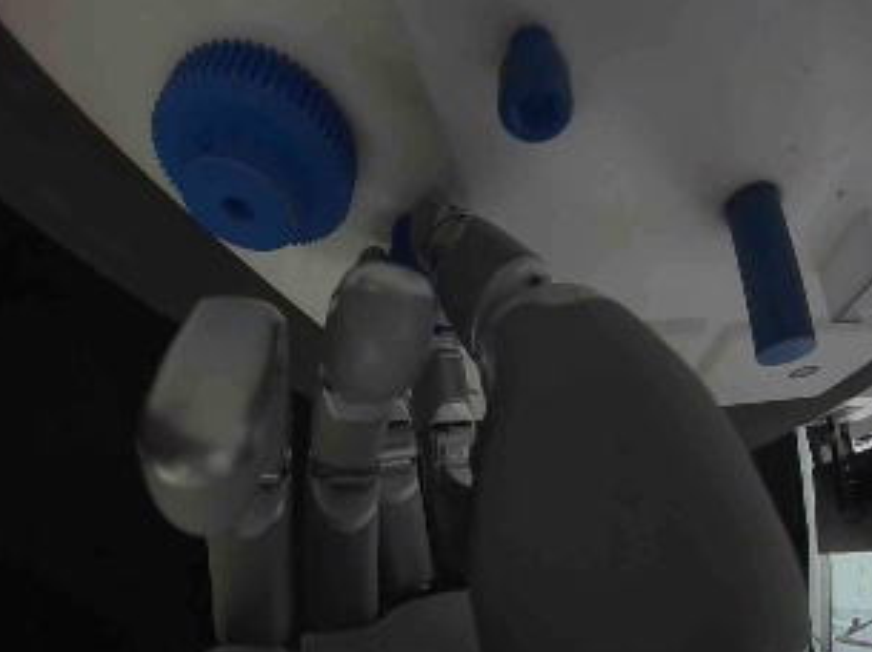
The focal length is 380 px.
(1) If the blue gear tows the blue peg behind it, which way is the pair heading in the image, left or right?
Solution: Left
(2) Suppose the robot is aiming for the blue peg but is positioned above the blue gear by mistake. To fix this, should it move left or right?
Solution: Right
